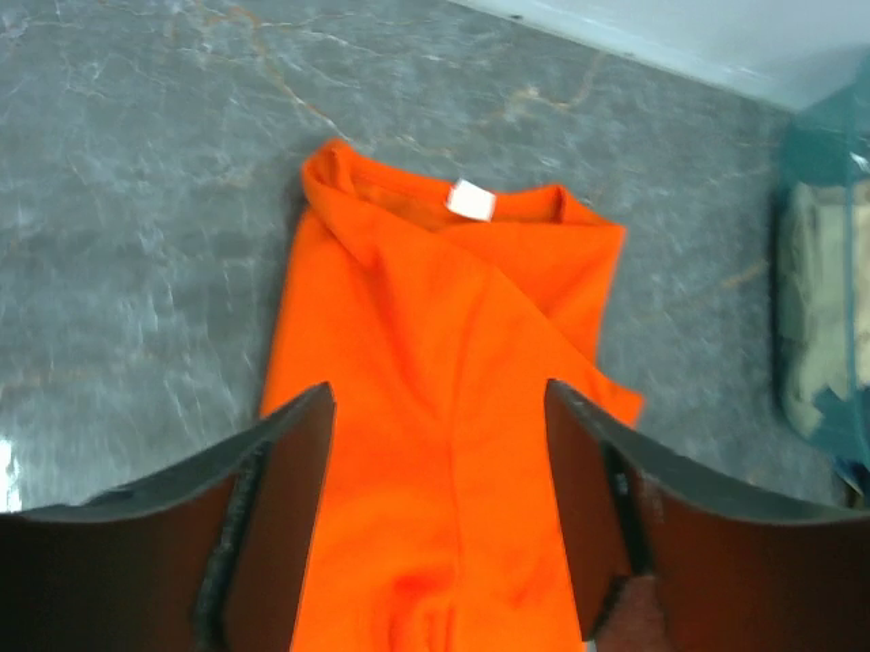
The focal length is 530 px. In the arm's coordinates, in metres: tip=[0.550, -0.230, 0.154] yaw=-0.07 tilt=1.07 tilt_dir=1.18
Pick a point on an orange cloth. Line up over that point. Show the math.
Orange cloth: at (435, 408)
Going straight down, the gripper lands at: (308, 390)
Offset right in the image ≈ 0.061 m
Offset up in the image ≈ -0.010 m
Image right, in the arm's axes = (cos(yaw), sin(yaw)) = (cos(-0.07), sin(-0.07)) = (0.998, -0.070)
Image up, in the arm's axes = (-sin(yaw), cos(yaw)) = (0.070, 0.998)
Move = offset right × image right + offset up × image up = 0.061 × (0.998, -0.070) + (-0.010) × (0.070, 0.998) = (0.060, -0.014) m
Goal = tip + move = (0.550, -0.230) + (0.060, -0.014) = (0.610, -0.244) m
Length of the move = √(0.060² + (-0.014)²) = 0.062 m
Lined up before moving (within 0.02 m)? 0.062 ≥ 0.02, so no
